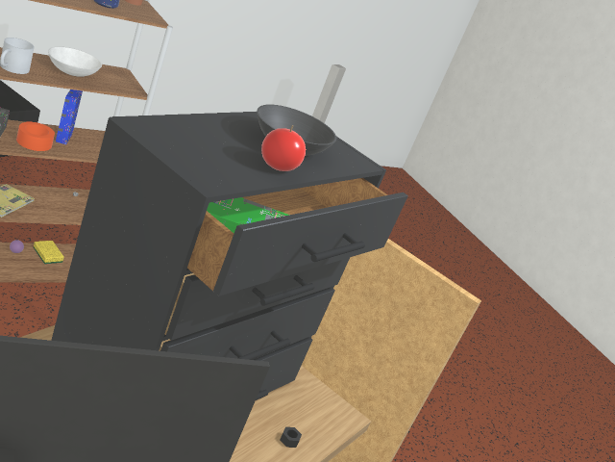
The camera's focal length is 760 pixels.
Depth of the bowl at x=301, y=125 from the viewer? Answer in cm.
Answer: 127
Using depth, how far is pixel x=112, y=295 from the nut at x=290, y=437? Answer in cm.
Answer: 42
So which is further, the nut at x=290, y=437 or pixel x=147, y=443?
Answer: nut at x=290, y=437
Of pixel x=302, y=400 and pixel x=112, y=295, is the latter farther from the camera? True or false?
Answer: false
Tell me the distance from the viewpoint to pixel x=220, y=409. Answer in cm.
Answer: 84
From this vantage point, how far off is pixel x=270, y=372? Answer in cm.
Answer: 139
